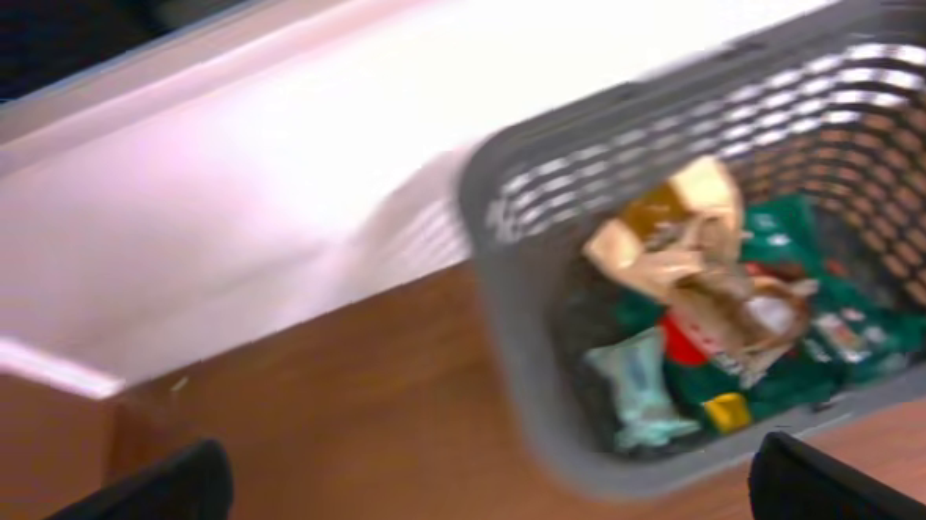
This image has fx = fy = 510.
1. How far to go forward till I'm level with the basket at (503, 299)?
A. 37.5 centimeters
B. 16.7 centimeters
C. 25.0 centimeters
C
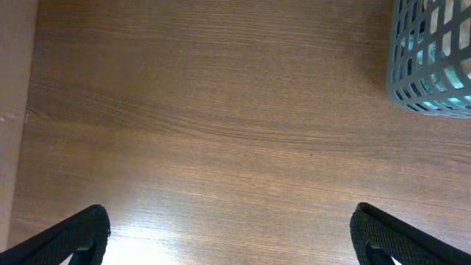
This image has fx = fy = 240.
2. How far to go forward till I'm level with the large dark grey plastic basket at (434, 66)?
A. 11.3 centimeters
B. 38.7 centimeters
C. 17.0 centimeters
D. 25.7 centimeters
C
